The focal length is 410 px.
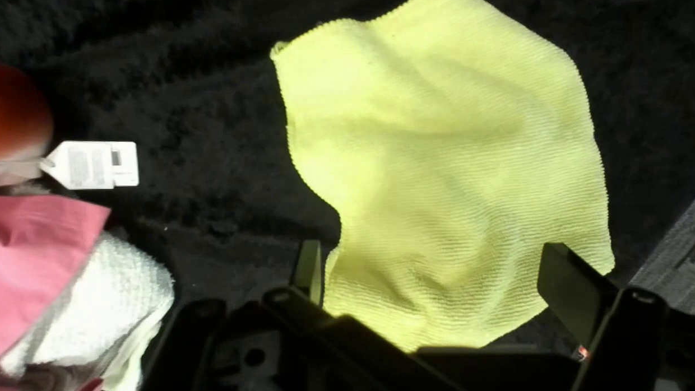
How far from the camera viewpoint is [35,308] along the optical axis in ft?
0.84

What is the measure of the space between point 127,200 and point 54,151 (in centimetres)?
5.3

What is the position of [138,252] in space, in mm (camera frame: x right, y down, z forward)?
(-146, 40, 289)

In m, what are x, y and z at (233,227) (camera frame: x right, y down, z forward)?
(-0.079, 0.022, 0.287)

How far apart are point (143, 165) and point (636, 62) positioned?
0.980 ft

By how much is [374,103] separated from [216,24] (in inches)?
4.12

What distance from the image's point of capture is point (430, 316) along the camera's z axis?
0.638ft

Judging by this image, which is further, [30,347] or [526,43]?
[30,347]

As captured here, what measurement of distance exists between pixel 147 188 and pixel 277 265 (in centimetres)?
10.5

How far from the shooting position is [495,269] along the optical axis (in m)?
0.20

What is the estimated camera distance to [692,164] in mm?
218

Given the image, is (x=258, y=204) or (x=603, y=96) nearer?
(x=603, y=96)

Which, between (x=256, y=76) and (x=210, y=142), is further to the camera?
(x=210, y=142)

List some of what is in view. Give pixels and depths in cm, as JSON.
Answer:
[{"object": "yellow cloth", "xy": [441, 153], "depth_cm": 21.1}, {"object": "white tag", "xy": [94, 166], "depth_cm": 27.4}]

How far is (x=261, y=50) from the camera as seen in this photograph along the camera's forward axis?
0.24m

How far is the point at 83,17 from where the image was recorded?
0.25 meters

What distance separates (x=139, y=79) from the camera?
26.1 cm

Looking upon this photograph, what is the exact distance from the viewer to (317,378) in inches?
3.73
